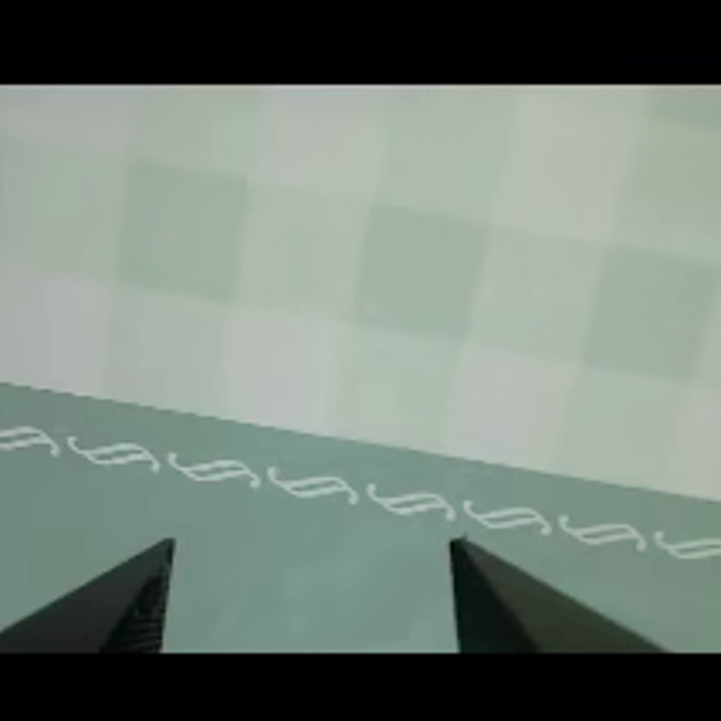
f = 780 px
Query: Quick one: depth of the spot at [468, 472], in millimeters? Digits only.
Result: 279
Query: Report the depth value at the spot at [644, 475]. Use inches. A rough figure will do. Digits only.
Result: 11
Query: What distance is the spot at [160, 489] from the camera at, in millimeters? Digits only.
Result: 273
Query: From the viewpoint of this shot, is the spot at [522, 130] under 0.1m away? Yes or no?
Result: no
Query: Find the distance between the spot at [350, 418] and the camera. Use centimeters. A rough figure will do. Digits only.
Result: 27
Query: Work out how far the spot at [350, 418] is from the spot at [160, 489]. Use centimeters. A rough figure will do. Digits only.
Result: 7
